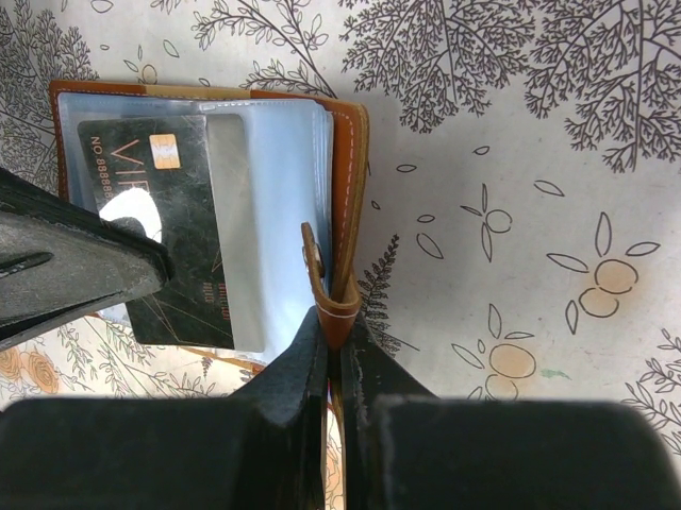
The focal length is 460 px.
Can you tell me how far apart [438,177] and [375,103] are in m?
0.03

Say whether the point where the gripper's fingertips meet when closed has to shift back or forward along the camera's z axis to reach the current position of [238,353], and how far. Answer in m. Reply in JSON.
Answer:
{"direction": "forward", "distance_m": 0.028}

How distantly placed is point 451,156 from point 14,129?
203 mm

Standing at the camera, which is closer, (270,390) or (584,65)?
(270,390)

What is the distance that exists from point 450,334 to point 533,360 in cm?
2.4

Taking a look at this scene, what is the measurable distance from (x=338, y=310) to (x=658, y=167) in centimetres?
8.1

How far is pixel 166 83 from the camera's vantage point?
0.16 m

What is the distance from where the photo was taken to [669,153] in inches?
4.08

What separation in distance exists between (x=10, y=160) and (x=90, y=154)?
3.35 inches

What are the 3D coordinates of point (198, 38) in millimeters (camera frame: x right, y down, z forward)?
(-47, -72, 152)

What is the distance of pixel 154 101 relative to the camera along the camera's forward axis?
15.5cm

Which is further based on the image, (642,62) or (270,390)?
(642,62)

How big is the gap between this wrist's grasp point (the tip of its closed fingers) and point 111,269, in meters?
0.08

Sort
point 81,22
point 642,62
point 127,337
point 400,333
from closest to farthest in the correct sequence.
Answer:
point 642,62 < point 400,333 < point 81,22 < point 127,337

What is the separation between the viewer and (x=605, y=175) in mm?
110

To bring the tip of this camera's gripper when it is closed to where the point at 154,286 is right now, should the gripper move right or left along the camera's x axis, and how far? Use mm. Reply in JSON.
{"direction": "left", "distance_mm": 64}

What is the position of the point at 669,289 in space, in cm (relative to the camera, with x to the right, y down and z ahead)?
(8.0, 0.8, 11.1)

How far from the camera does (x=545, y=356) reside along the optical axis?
0.13 metres

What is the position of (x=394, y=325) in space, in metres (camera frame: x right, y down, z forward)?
(0.017, 0.023, 0.148)

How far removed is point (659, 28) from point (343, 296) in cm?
9.3

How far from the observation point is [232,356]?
18.4cm

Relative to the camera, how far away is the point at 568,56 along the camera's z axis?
4.22 inches

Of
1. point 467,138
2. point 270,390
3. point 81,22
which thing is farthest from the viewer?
point 81,22

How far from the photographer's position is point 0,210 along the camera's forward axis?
0.14 meters

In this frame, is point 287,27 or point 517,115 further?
point 287,27

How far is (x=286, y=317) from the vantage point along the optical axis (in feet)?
0.51

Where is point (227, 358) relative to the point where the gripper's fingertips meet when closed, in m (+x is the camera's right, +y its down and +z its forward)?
(-0.045, 0.022, 0.038)
